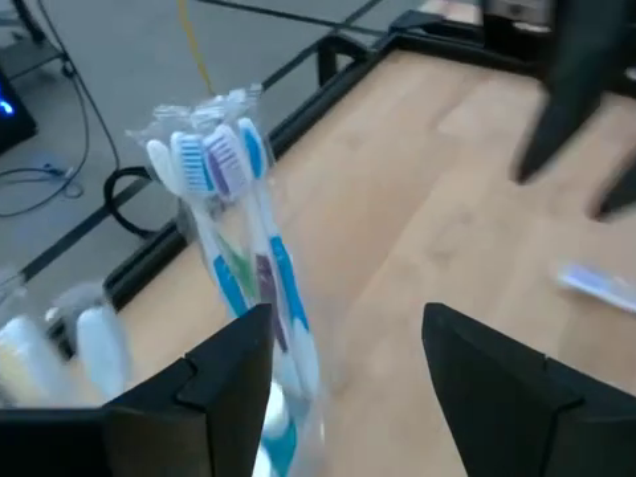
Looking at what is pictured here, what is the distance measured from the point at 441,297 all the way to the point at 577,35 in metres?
0.215

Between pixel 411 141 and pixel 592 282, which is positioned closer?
pixel 592 282

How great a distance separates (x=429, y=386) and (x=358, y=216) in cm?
16.4

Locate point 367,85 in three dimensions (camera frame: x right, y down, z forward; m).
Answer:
(0.062, -0.192, 0.541)

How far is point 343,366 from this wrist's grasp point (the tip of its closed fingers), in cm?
20.3

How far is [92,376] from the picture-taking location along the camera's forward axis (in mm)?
148

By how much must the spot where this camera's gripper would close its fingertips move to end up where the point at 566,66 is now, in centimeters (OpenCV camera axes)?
(7.9, -8.0, 4.1)

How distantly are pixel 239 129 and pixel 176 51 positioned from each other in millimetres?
2755

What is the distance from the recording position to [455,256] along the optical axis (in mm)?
358

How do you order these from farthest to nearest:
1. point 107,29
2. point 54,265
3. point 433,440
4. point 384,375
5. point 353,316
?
point 107,29 > point 54,265 > point 353,316 > point 384,375 > point 433,440

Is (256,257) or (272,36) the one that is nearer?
(256,257)

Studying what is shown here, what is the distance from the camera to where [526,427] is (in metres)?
0.065

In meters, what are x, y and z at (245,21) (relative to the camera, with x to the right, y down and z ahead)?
(-0.471, -1.409, 2.780)

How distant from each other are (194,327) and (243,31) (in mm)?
2761

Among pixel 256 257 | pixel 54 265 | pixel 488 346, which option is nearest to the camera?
pixel 488 346

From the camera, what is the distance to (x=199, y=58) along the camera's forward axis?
2441 mm

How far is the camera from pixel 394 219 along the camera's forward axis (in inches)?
15.35

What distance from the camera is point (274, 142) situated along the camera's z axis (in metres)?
0.451

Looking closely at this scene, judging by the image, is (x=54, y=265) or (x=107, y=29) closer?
(x=54, y=265)

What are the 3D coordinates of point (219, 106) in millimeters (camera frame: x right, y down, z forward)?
(-42, -56, 180)

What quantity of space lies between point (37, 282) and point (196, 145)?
5.244 feet

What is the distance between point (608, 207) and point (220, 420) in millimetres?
129

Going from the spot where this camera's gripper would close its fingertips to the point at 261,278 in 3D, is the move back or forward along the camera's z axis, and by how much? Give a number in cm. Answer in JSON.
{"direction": "forward", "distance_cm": 10.7}

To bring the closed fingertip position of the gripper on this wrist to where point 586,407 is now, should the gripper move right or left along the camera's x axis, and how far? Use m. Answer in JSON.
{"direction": "right", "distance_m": 0.029}

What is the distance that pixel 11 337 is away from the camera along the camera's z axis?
5.21 inches

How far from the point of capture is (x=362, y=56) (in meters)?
0.550

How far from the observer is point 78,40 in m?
2.767
